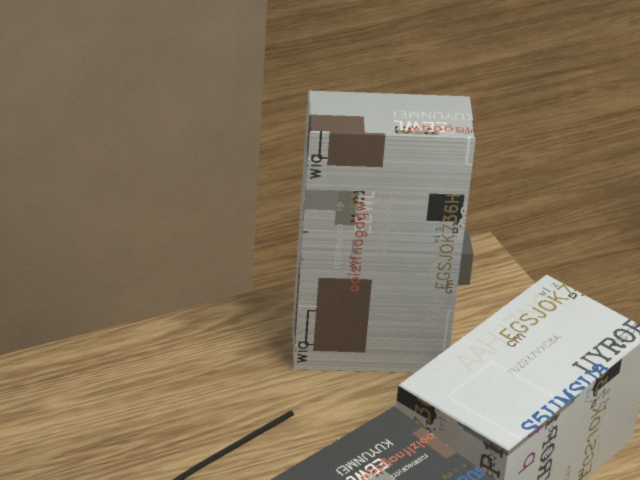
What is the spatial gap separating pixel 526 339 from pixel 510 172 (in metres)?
1.51

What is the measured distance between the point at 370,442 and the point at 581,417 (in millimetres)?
225

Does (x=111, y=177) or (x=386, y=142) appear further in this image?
(x=111, y=177)

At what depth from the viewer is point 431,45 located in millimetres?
2894

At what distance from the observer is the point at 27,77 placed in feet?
5.24

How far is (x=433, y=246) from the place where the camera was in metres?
1.22

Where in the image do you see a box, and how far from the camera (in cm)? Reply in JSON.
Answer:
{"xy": [380, 229], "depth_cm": 120.8}

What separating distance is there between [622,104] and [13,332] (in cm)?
126.6

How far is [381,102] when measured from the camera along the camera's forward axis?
119.4 cm

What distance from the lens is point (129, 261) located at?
1743mm

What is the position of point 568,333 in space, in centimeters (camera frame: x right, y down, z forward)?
(13.2, 5.0, 118.4)

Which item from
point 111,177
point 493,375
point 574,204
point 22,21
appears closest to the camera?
point 493,375

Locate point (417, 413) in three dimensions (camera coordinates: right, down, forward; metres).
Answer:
(0.050, 0.089, 1.143)

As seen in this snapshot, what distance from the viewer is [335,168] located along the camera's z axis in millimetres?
1183

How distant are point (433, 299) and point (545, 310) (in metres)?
0.07

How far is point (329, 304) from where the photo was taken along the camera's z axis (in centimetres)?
123.8

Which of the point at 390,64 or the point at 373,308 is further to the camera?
the point at 390,64

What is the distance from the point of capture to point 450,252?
3.998 feet
